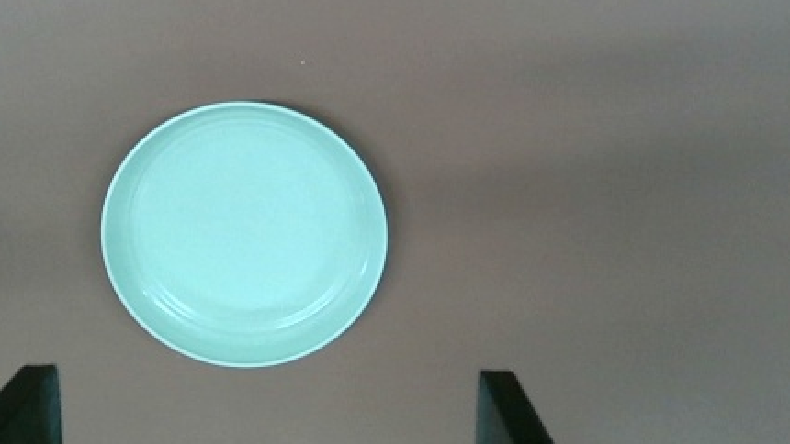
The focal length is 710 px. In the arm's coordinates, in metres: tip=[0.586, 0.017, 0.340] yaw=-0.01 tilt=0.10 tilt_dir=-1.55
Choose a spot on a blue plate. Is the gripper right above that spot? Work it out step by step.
Blue plate: at (247, 221)
Spot straight below the gripper: (299, 115)
Offset right in the image ≈ -0.040 m
Offset up in the image ≈ -0.081 m
Image right, in the arm's axes = (cos(yaw), sin(yaw)) = (cos(-0.01), sin(-0.01)) = (1.000, -0.010)
Image up, in the arm's axes = (-sin(yaw), cos(yaw)) = (0.010, 1.000)
Move = offset right * image right + offset up * image up = -0.040 * (1.000, -0.010) + (-0.081) * (0.010, 1.000) = (-0.041, -0.081) m
New position = tip + move = (0.586, 0.017) + (-0.041, -0.081) = (0.545, -0.064) m
Distance to move = sqrt((-0.041)^2 + (-0.081)^2) = 0.091 m
Lined up (within 0.02 m)? 0.091 >= 0.02, so no
